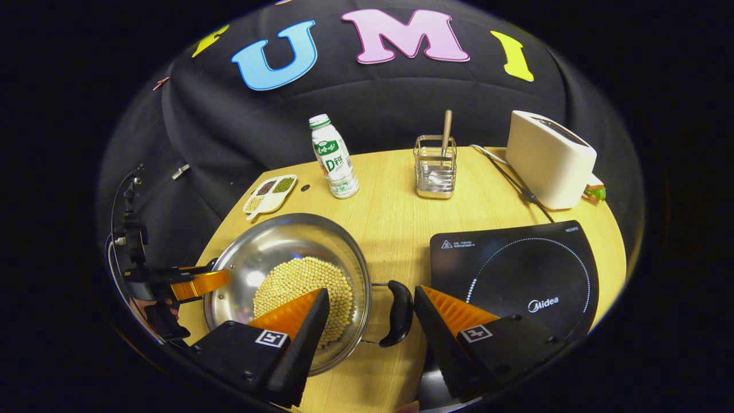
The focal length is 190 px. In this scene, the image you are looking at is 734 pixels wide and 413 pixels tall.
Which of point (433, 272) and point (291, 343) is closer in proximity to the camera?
point (291, 343)

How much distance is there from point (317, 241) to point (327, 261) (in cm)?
3.6

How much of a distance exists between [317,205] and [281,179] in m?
0.22

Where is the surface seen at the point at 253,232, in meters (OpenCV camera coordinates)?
(-0.191, 0.039, 0.264)

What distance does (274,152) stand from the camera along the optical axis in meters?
0.63

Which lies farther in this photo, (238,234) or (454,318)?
(238,234)

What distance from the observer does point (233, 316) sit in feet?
0.61

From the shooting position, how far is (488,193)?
32.7 cm

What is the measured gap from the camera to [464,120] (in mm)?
525

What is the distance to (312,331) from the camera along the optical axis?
0.09m

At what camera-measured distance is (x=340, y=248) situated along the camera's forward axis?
23.5 centimetres

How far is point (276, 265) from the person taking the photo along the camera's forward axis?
10.66 inches

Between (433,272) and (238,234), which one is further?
(238,234)

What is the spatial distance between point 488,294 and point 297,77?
77.1cm

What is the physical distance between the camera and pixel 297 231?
269 mm

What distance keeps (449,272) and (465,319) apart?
0.373ft

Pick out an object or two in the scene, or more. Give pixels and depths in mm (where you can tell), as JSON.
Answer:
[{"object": "white drink bottle", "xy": [334, 158], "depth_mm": 343}, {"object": "pot", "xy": [275, 241], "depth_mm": 276}, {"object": "white toaster", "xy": [547, 158]}, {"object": "wooden stick", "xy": [447, 128], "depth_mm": 323}, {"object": "black induction cooktop", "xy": [516, 275], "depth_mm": 155}]

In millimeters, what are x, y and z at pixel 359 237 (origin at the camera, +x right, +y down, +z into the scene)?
(-15, 53, 325)
